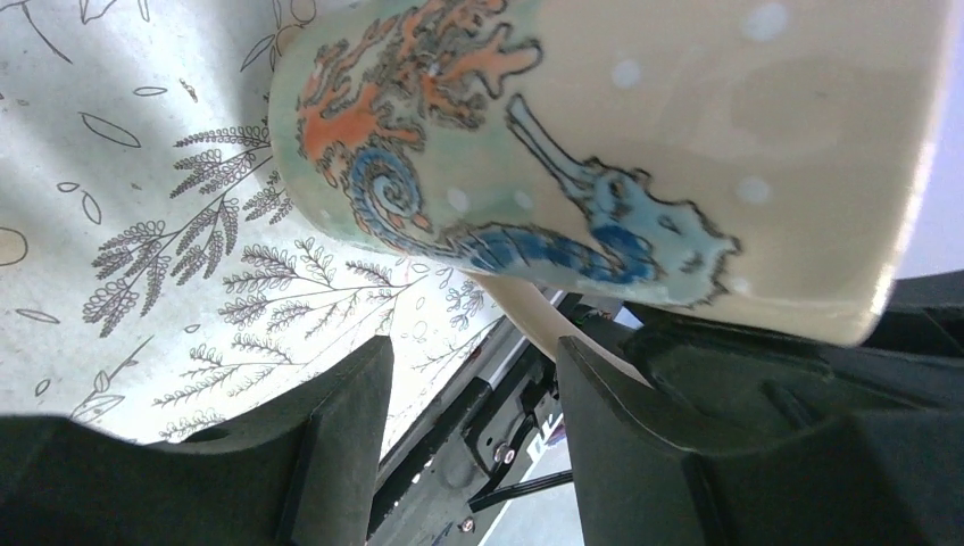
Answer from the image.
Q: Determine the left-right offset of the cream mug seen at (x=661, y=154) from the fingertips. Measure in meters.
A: Right by 0.030 meters.
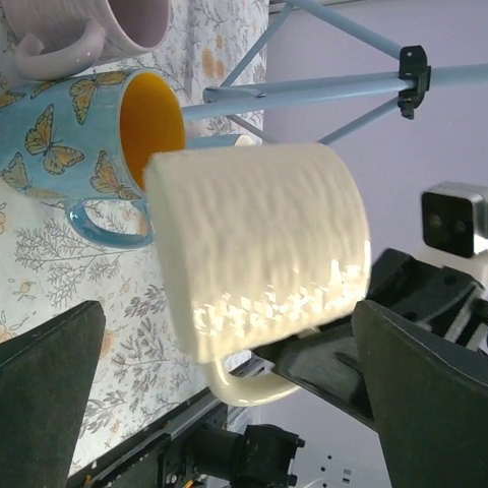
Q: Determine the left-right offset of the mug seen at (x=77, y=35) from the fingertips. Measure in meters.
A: Left by 0.109 meters.
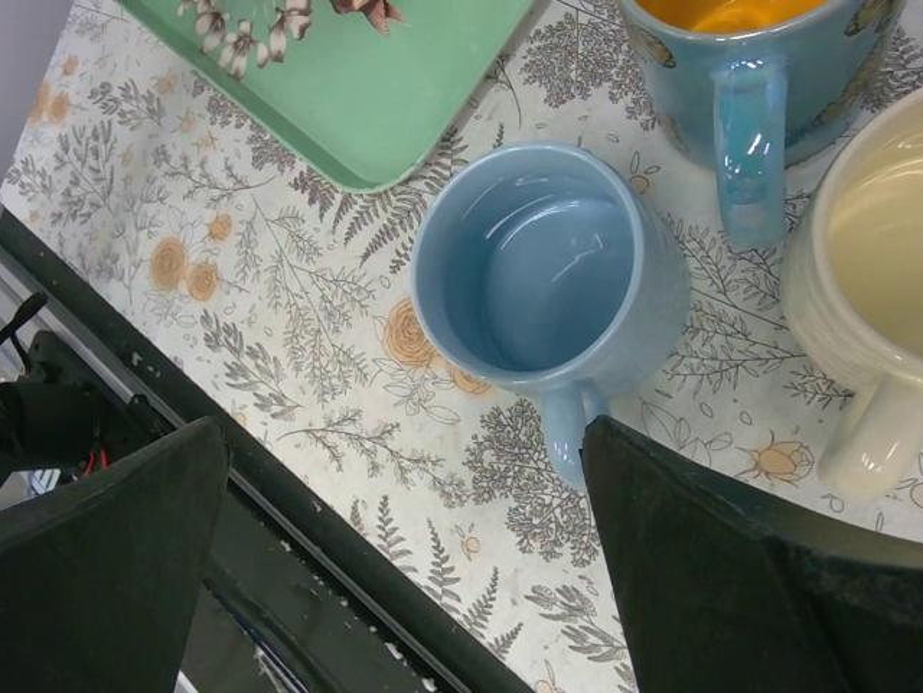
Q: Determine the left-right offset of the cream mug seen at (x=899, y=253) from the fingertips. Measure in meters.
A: Right by 0.191 meters.
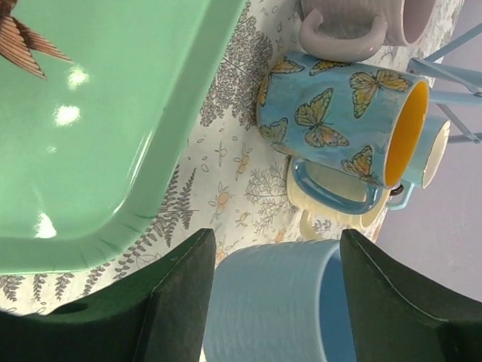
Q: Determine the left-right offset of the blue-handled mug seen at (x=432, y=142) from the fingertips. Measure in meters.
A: Right by 0.157 meters.
